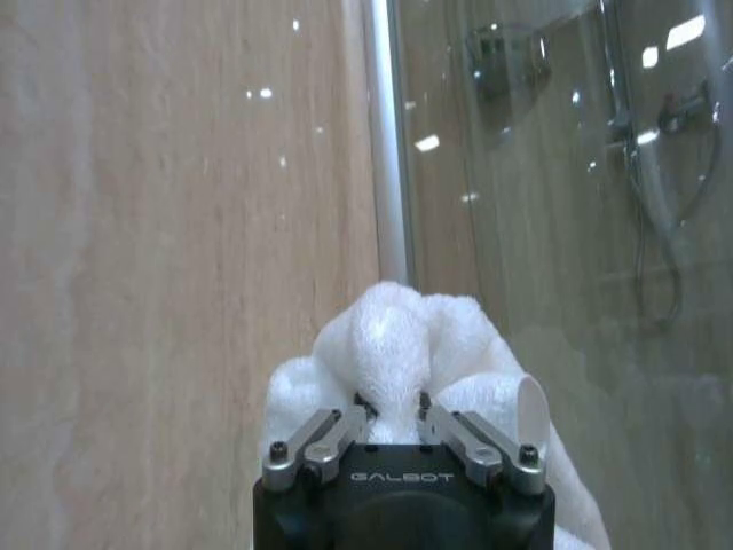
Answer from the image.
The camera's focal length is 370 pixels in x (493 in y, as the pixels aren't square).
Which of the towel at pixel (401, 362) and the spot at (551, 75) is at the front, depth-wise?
the towel at pixel (401, 362)
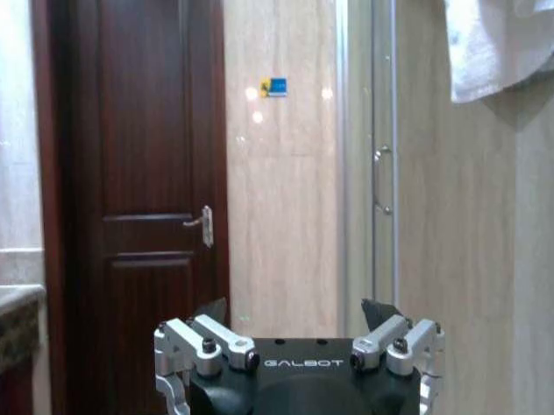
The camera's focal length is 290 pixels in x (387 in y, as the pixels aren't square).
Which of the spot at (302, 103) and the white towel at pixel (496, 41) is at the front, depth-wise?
the white towel at pixel (496, 41)
